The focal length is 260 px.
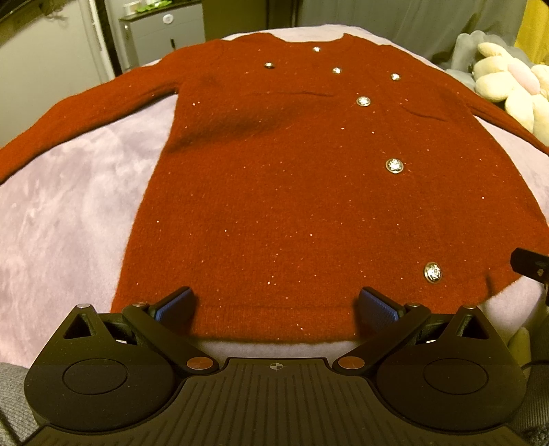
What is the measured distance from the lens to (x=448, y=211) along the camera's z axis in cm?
20.1

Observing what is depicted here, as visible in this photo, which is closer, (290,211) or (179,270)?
(179,270)

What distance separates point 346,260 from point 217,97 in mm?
215

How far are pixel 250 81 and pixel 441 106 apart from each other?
0.31 m

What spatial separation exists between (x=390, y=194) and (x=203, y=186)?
15.8 centimetres

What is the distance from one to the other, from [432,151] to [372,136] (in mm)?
81

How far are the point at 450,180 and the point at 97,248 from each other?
1.113 ft

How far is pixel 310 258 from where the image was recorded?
6.69 inches

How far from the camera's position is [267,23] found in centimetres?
158.6

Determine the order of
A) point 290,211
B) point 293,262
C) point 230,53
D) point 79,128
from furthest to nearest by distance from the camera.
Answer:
point 230,53 > point 79,128 > point 290,211 > point 293,262

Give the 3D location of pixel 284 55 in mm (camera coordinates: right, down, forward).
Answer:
(16, -290, 372)

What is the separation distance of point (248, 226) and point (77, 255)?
0.14m

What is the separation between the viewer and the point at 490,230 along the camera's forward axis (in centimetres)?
19.2

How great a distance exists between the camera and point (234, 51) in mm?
368

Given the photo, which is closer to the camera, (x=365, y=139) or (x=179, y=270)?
(x=179, y=270)

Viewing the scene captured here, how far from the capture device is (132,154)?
0.22 m

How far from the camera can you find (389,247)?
0.18m

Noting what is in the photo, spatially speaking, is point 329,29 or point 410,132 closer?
point 410,132

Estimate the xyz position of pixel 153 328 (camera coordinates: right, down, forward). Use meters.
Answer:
(-0.042, 0.036, 0.076)

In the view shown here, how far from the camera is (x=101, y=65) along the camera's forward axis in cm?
107.2

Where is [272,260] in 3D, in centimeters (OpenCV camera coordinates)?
(-0.2, 2.5, 16.8)

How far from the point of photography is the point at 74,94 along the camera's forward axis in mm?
1117

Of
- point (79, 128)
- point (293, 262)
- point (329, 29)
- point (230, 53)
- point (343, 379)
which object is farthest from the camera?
point (329, 29)
